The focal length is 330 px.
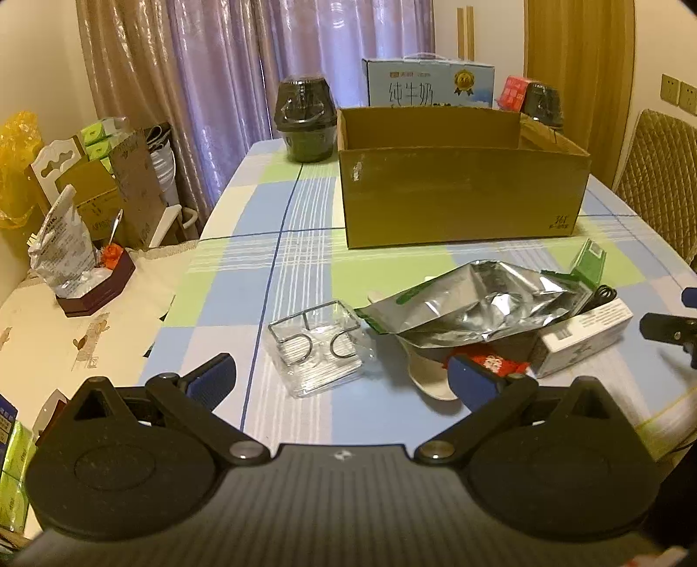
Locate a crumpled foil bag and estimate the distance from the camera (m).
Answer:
[475, 308], 0.236 m

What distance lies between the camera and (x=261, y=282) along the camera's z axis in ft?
1.216

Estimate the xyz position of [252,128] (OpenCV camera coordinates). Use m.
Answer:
(-0.453, -0.744, 1.477)

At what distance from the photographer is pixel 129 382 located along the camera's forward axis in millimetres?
565

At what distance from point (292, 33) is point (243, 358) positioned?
1.520 meters

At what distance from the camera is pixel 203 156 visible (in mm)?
1537

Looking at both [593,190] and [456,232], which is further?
[593,190]

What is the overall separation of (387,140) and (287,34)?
1178 millimetres

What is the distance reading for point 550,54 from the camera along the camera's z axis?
0.606 metres

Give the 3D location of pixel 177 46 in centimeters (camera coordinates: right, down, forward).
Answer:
(-80.1, -111.8, 112.8)

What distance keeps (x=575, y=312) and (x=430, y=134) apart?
0.385 metres

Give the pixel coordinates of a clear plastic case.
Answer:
(319, 353)

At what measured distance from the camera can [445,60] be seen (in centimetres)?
53.9

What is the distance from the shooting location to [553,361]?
8.79 inches

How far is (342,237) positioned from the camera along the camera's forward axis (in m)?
0.428

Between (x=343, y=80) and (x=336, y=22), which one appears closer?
(x=336, y=22)

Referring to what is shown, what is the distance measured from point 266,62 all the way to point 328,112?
1028 millimetres

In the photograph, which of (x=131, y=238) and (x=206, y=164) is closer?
(x=131, y=238)

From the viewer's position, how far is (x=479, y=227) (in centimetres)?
38.1
